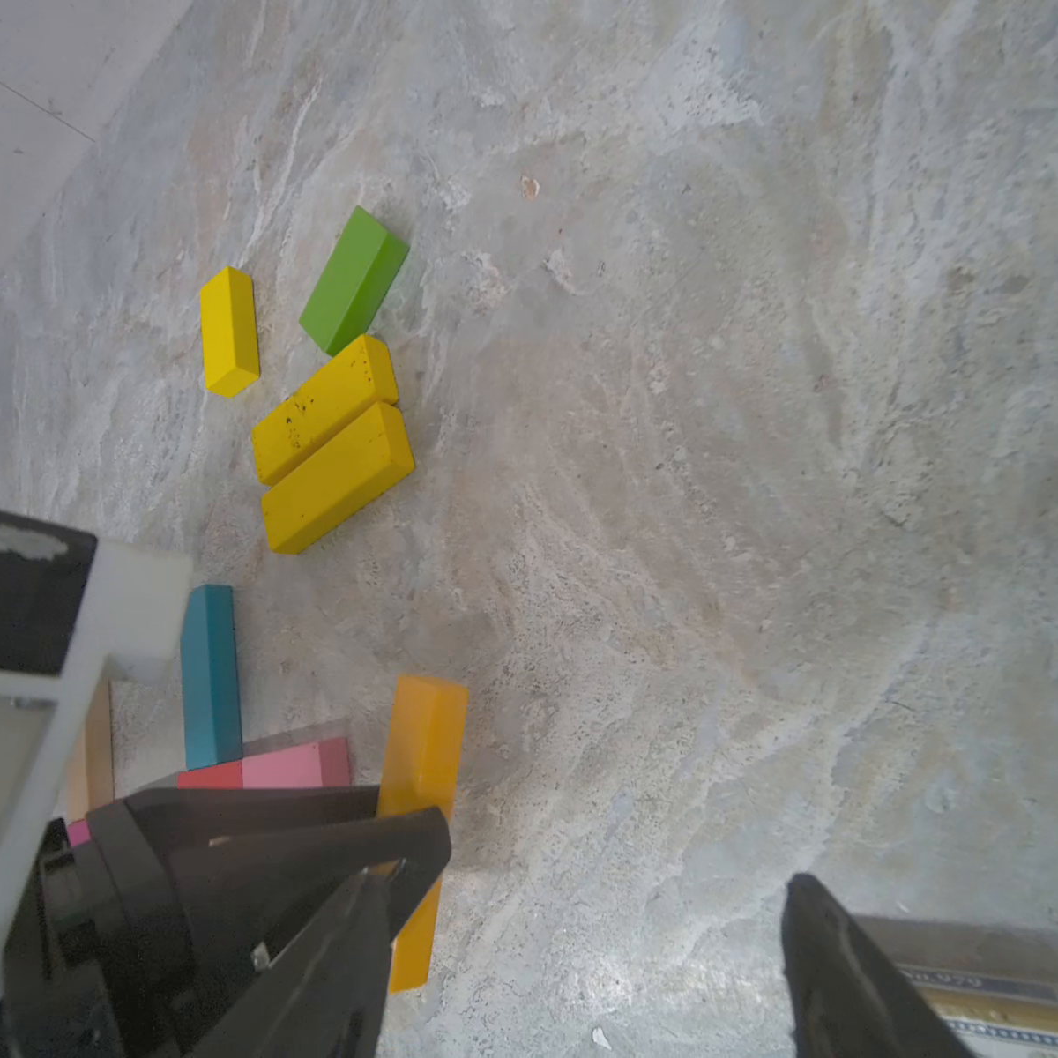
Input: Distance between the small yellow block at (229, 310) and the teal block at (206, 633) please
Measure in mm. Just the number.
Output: 167
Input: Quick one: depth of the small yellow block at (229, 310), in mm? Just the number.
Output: 331
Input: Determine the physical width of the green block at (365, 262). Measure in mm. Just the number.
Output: 32
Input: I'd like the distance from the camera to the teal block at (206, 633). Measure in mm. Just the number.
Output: 318
